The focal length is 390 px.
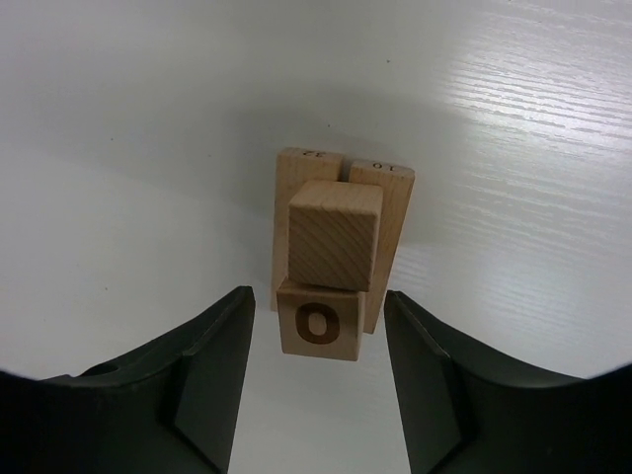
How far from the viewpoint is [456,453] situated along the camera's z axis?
0.071 metres

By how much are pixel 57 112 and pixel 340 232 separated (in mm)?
147

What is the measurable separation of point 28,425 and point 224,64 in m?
0.143

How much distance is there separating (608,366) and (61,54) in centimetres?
27.7

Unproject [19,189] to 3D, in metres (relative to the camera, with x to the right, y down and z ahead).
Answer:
(-0.157, -0.027, 0.198)

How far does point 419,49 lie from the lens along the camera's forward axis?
13.7 centimetres

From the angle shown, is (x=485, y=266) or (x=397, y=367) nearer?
(x=397, y=367)

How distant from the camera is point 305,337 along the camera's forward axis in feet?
0.481

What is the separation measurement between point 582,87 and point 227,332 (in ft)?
0.465

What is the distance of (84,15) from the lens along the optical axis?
15.5 cm

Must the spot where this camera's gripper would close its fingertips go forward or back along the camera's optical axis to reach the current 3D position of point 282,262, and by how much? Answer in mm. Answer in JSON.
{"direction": "forward", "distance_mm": 21}

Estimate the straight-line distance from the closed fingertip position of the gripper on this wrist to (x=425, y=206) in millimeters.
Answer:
59

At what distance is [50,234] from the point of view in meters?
0.206

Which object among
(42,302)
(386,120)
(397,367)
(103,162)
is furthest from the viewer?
(42,302)

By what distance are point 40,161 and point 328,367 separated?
17.8 centimetres

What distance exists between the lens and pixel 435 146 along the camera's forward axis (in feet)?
0.491

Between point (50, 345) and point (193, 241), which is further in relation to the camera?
point (50, 345)

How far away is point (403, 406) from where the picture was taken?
117 mm

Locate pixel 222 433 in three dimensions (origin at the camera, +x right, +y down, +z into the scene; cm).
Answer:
(-2.7, 5.2, 10.5)

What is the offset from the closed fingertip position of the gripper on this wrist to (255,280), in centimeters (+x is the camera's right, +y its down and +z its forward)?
(-3.1, -0.2, 4.4)

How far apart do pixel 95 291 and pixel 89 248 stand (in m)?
0.028

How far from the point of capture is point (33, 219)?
204 millimetres

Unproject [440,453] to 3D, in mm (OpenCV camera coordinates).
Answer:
(24, 44, 80)

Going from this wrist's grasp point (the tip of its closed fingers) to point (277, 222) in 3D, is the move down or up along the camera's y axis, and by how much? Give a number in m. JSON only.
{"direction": "up", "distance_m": 0.030}

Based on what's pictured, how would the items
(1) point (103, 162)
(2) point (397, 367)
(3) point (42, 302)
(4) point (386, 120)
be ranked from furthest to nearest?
(3) point (42, 302), (1) point (103, 162), (4) point (386, 120), (2) point (397, 367)

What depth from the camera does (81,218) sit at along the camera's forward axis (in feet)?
0.650

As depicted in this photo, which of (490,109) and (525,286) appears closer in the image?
(490,109)
